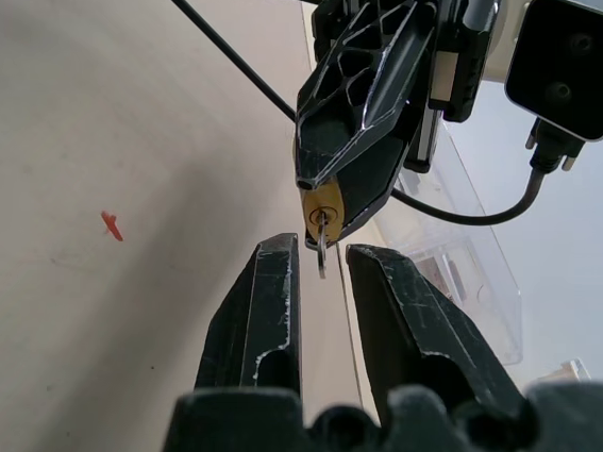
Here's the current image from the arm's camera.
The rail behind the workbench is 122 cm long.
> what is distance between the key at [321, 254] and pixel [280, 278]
3.5 cm
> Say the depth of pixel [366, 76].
10.3 cm
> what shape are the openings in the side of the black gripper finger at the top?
roughly hexagonal, like honeycomb
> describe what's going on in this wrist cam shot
A black robot gripper at the top holds a small brass-coloured object with a thin metal piece sticking out of it. Two worn black fingers reach in from the bottom on either side of that metal piece. Behind them is a pale surface with a small red mark, and a clear plastic container on the right.
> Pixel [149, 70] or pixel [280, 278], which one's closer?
Pixel [280, 278]
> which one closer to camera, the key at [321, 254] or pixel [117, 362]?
The key at [321, 254]
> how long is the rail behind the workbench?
The rail is 122 cm long.
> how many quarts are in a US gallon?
4 quarts
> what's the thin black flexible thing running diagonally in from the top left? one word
Cable
